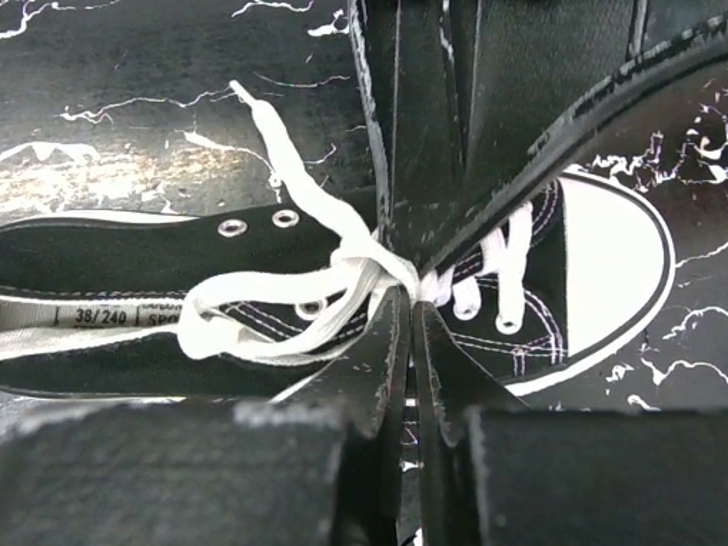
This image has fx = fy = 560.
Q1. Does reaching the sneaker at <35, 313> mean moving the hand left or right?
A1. left

